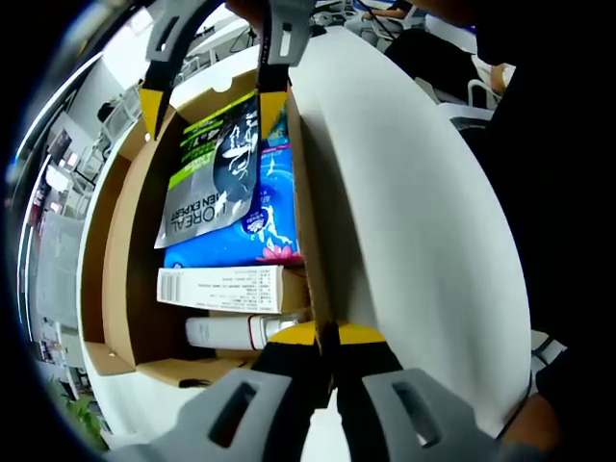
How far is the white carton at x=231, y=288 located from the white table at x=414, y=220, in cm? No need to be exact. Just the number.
16
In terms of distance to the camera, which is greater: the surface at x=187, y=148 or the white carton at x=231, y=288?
surface at x=187, y=148
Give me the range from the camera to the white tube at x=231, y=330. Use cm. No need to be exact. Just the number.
14
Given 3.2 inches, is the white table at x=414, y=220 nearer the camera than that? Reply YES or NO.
NO
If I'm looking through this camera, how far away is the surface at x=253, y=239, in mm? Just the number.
131
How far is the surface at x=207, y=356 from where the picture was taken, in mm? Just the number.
145
